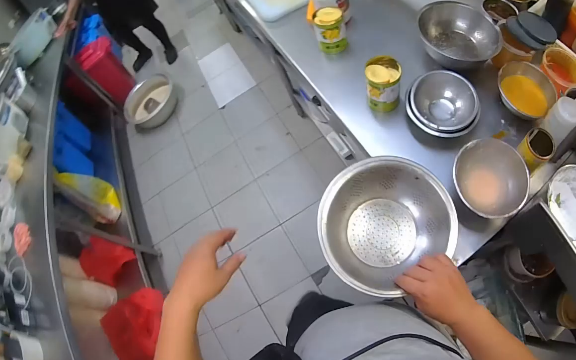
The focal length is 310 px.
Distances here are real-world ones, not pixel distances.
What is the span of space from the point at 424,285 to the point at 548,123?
44.9 cm

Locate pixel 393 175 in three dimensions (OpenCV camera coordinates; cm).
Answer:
(18.8, -0.7, 52.9)

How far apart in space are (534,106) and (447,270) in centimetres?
50.6

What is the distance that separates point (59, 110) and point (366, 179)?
2.034 meters

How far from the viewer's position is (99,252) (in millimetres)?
1433

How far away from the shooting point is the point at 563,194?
1.616ft

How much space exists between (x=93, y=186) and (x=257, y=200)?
3.247 feet

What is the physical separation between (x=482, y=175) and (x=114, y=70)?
252.2 centimetres

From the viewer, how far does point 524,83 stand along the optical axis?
0.586 m

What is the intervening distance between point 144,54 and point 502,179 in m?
3.020

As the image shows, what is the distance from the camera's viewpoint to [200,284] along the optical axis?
433 millimetres

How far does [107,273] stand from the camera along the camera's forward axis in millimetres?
1479

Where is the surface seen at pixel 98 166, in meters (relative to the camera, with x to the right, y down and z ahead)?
(-1.338, -0.069, 1.861)

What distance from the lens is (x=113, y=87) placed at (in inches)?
83.43

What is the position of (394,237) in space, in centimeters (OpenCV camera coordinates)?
(19.5, 10.9, 53.9)

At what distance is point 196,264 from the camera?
17.46 inches

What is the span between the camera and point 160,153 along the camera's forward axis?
6.779 feet

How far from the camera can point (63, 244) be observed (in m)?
1.496
